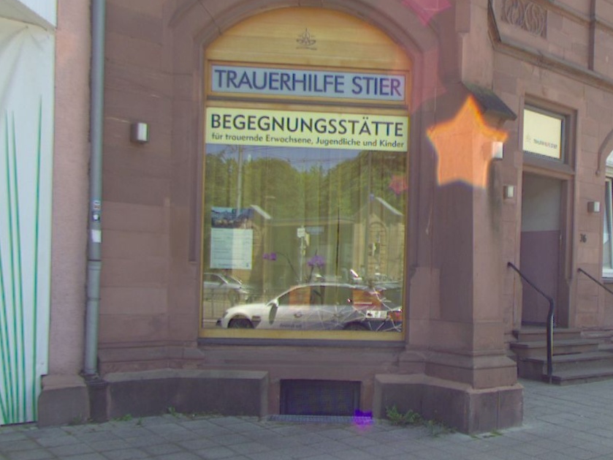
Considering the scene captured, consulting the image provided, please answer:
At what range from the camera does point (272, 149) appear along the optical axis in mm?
7981

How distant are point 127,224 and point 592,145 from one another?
7722 mm

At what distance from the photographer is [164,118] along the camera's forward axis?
7228mm

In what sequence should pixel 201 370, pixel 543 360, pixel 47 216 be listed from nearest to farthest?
pixel 47 216 → pixel 201 370 → pixel 543 360

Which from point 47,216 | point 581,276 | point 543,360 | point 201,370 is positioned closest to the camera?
point 47,216

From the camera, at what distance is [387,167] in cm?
796

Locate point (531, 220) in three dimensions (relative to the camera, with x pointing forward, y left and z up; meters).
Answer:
(11.78, -3.73, 0.16)

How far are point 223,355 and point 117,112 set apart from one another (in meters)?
2.39

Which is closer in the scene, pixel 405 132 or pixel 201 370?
pixel 201 370

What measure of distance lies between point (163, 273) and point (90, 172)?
1118mm

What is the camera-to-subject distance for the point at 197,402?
22.6 feet

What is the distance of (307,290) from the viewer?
24.9 feet

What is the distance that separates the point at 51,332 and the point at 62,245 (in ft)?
2.42

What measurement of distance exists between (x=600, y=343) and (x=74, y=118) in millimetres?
8203

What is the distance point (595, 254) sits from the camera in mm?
11374

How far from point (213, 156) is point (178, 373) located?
89.9 inches

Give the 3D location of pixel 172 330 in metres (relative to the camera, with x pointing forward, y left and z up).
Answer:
(7.13, 1.30, -0.94)

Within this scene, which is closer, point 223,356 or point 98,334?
point 98,334

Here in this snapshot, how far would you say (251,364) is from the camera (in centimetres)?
702

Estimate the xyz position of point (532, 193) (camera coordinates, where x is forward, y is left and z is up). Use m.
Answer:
(11.80, -3.73, 0.58)

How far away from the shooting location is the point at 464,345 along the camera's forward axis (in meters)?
6.78

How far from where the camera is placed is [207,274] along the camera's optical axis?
7876 mm

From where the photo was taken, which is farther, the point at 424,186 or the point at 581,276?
the point at 581,276
